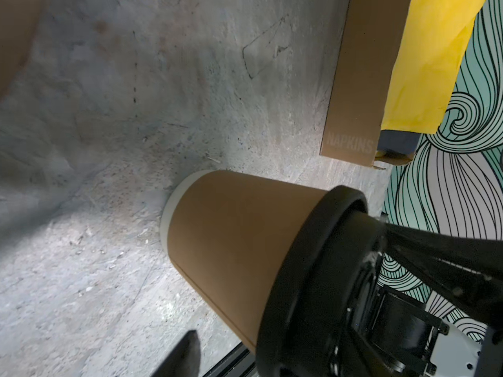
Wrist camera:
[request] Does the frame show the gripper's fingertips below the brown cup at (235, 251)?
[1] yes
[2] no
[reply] [1] yes
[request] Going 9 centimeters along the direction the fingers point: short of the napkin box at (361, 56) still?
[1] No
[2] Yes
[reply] [2] Yes
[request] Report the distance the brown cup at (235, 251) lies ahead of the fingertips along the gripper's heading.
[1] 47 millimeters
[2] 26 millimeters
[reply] [2] 26 millimeters
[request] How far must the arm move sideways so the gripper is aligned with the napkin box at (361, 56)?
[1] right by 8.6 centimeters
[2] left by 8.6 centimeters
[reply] [1] right by 8.6 centimeters
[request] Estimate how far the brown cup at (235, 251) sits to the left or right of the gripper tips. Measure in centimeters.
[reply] Left by 1.4 centimeters
